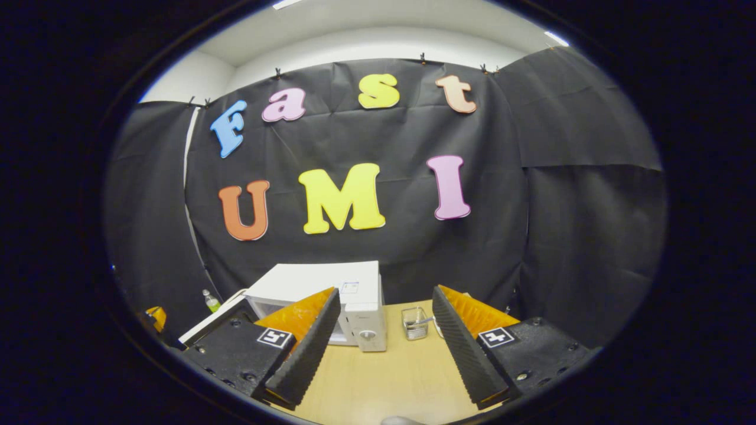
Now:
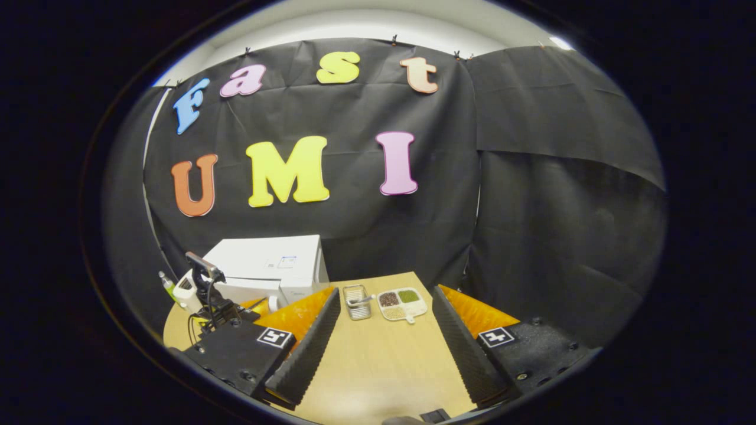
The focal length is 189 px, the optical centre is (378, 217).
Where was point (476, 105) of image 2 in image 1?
[514, 120]
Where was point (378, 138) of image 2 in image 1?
[429, 163]
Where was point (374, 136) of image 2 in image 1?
[425, 161]
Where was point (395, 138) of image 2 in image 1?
[445, 162]
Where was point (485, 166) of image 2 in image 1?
[531, 183]
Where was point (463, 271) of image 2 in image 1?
[514, 289]
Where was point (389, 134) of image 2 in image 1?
[439, 158]
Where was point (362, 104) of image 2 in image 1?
[408, 129]
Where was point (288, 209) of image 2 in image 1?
[345, 235]
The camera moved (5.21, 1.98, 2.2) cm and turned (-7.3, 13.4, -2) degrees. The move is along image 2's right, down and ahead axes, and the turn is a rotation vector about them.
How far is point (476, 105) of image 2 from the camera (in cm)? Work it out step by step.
Same point in image 1: (514, 120)
Lens distortion: too large to triangulate
Depth ≈ 72.5 cm
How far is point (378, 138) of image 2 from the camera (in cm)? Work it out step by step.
Same point in image 1: (429, 163)
Lens distortion: too large to triangulate
Depth ≈ 74.3 cm
